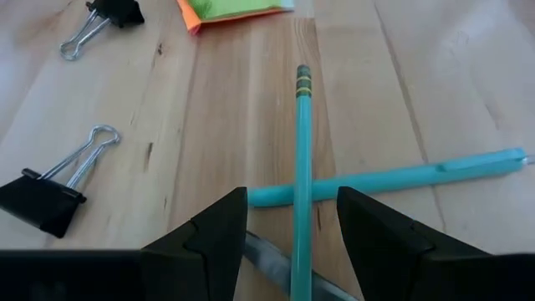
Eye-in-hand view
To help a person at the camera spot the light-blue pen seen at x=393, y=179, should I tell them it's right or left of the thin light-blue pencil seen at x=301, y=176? right
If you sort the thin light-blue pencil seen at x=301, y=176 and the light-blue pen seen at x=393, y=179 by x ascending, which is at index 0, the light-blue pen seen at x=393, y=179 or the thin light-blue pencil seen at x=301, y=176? the thin light-blue pencil
